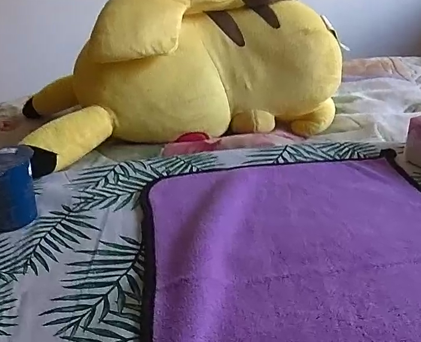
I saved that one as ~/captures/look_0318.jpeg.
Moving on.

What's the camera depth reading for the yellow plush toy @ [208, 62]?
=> 22.8 inches.
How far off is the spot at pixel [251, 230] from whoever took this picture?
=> 14.1 inches.
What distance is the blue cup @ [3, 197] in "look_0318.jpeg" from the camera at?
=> 14.5 inches.
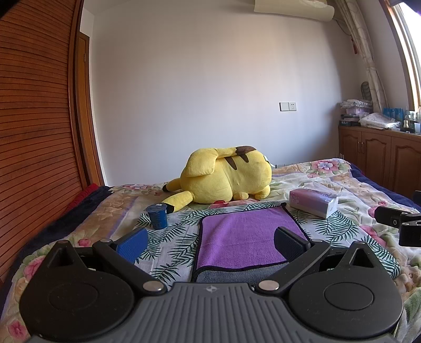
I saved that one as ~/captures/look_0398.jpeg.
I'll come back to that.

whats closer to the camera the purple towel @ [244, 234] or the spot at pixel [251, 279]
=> The spot at pixel [251, 279].
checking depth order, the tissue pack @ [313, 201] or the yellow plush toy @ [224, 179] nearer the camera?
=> The tissue pack.
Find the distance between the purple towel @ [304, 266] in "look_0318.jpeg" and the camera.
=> 12.4 inches.
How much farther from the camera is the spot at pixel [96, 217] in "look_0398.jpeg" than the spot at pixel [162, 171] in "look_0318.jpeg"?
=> 6.2 inches.
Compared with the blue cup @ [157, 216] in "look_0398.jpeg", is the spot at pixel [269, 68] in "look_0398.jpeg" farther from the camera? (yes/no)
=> Yes.
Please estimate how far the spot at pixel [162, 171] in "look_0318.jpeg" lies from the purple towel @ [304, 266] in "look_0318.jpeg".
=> 8.5 inches.
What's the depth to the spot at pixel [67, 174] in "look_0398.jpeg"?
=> 27.7 inches.
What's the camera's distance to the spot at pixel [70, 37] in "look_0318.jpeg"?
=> 58.7 inches.
